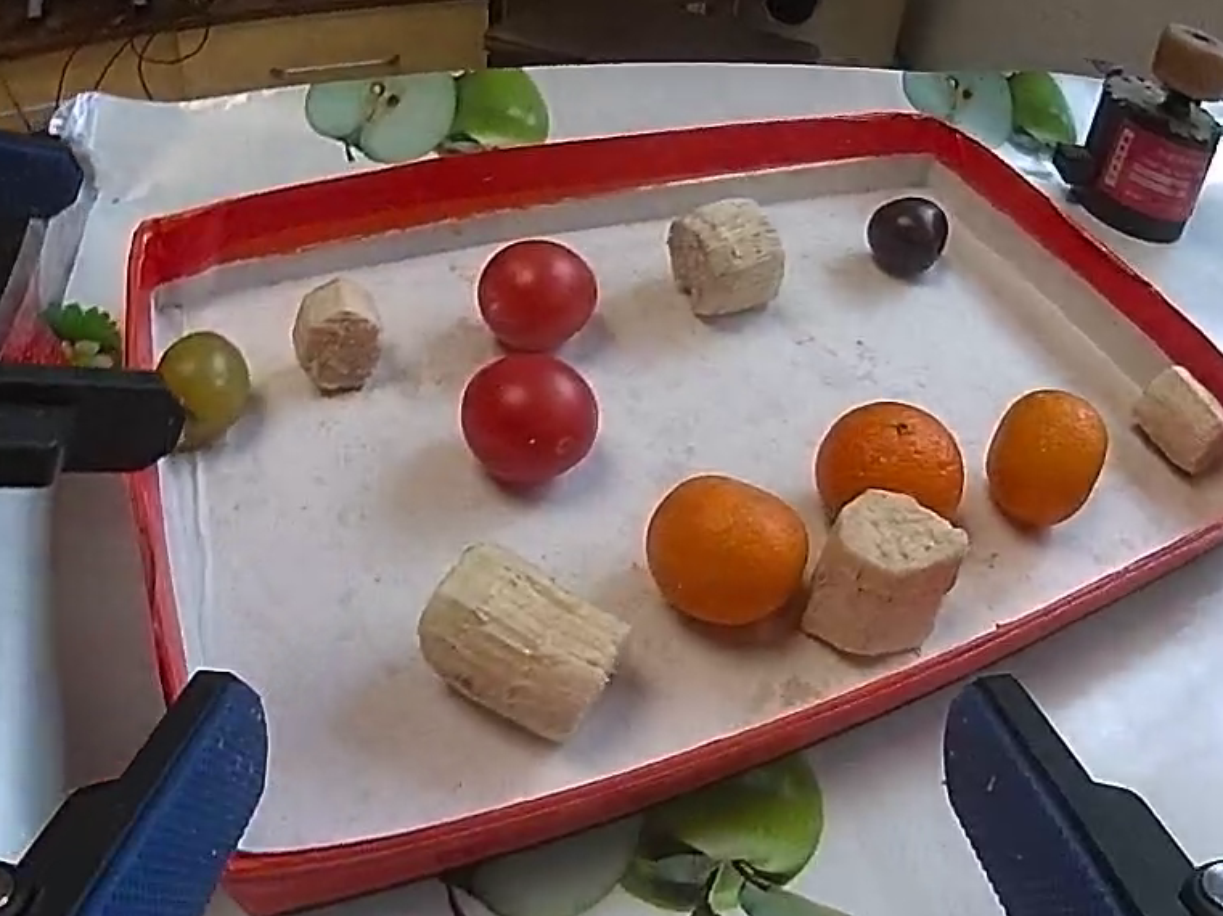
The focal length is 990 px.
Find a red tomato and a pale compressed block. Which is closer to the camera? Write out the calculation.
Red tomato: at (524, 415), depth ≈ 22.9 cm
Pale compressed block: at (891, 560), depth ≈ 19.7 cm
Compare the depths: 19.7 < 22.9
Answer: pale compressed block
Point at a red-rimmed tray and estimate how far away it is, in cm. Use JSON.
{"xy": [301, 545], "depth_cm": 22.4}
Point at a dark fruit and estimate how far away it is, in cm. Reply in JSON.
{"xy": [908, 233], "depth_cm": 31.5}
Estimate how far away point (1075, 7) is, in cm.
162.2
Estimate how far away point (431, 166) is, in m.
0.300
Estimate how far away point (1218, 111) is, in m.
0.470
